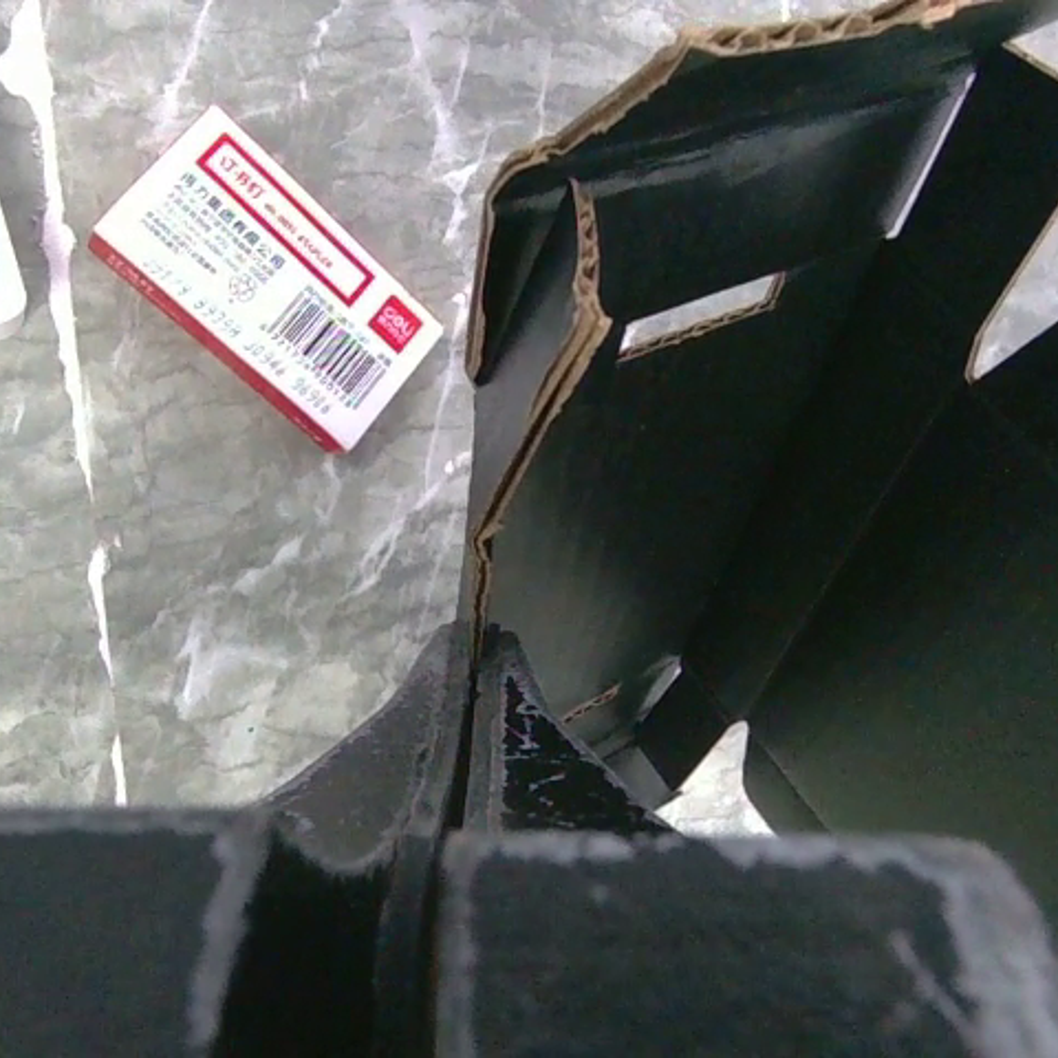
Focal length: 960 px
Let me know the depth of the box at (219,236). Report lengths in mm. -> around 198 mm
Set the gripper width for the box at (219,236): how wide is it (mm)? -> around 40 mm
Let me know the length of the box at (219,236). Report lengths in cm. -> around 6.7 cm
